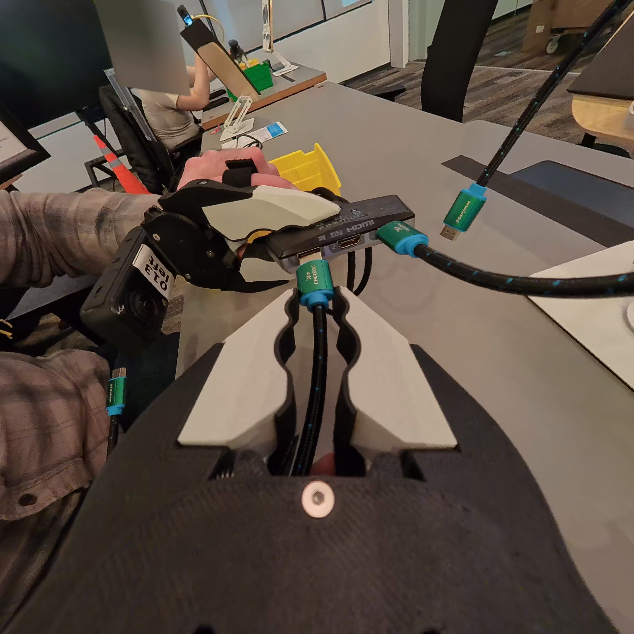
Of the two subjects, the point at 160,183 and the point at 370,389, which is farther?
the point at 160,183

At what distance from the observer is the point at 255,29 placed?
12.041ft

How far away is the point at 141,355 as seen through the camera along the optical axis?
42.4cm

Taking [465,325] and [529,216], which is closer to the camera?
[465,325]

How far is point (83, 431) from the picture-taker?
0.322 meters

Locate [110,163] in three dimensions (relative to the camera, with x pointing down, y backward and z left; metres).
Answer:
(-1.622, -2.818, 2.192)

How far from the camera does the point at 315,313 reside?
0.441 feet

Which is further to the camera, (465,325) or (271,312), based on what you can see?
(465,325)

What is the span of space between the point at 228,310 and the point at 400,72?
17.086ft

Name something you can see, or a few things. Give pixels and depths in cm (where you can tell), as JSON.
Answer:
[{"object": "switch", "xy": [346, 226], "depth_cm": 16.4}, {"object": "desk", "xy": [446, 325], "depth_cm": 31.3}, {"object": "cable", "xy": [314, 370]}]

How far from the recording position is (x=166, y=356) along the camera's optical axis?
0.428 meters

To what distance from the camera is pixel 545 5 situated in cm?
262.0

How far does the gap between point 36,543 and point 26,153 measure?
67.3cm

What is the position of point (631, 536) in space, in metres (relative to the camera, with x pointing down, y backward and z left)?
(0.146, -0.176, -0.209)

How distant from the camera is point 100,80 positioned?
2.541 m

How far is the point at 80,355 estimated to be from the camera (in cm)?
40.4

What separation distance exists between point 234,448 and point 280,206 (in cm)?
14.6

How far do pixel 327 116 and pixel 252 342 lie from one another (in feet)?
4.044
